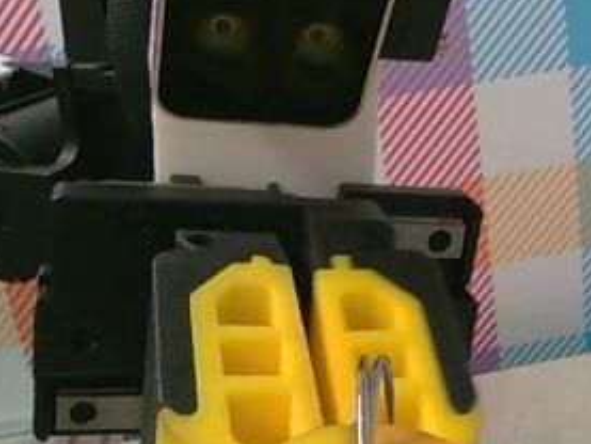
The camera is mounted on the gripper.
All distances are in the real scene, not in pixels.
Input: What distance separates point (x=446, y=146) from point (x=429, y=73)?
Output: 0.068 meters
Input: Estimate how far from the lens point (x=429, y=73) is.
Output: 0.715 meters
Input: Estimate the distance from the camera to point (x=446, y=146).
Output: 0.737 meters
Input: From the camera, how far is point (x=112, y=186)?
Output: 0.175 meters
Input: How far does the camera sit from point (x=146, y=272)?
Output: 0.179 meters
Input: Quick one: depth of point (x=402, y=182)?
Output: 0.745 meters
